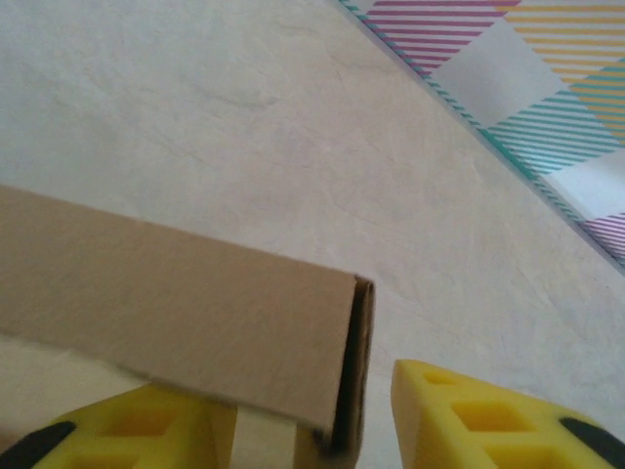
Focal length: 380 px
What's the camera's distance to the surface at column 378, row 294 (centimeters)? Looks like 31.3 centimeters.
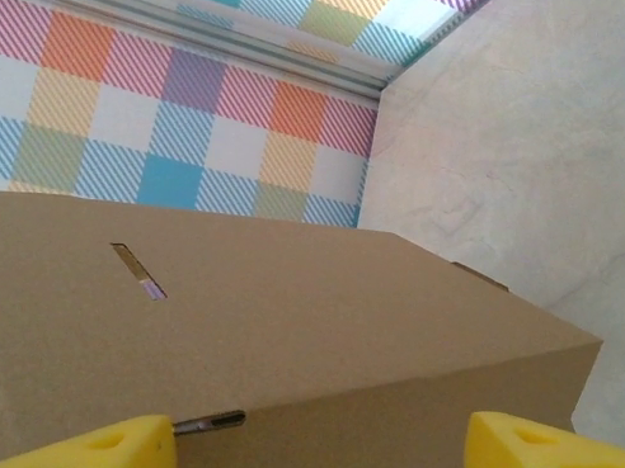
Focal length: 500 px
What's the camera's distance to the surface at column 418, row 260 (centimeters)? Looks like 27.0 centimeters.
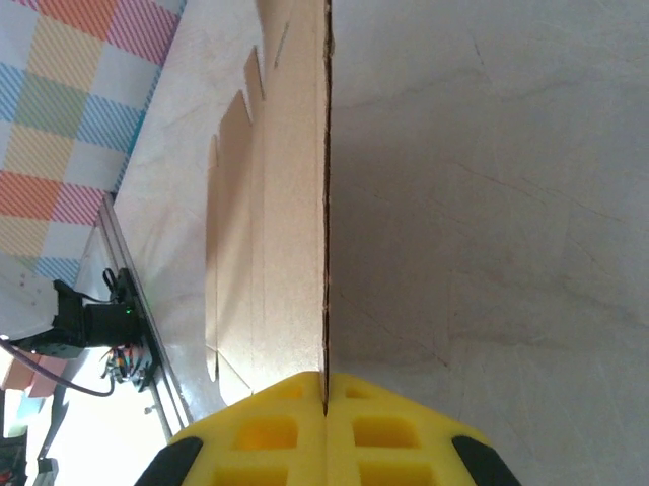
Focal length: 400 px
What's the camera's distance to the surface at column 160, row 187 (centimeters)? Looks like 58.5 centimeters.
